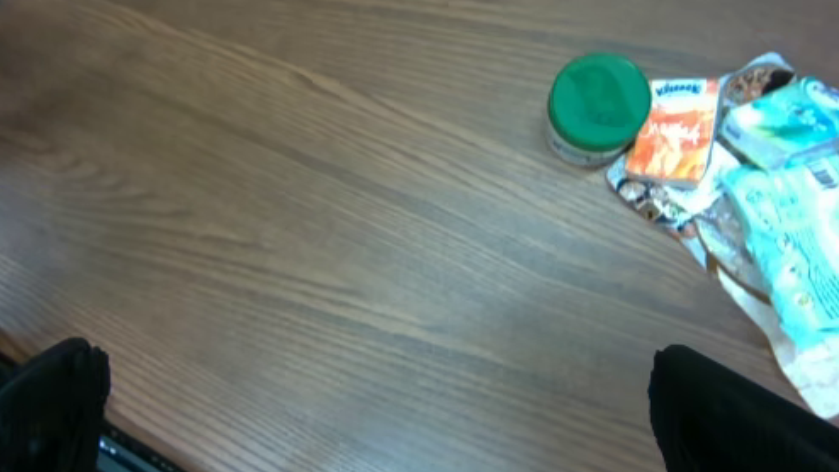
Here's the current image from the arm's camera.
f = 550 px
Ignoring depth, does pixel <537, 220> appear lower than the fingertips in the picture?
no
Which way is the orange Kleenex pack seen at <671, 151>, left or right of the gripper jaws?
right
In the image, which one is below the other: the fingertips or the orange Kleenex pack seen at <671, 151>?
the fingertips
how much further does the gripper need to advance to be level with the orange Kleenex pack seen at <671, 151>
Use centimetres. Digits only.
28.3
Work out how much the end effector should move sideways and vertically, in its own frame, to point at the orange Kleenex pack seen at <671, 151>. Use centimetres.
right: 19.5 and down: 7.7
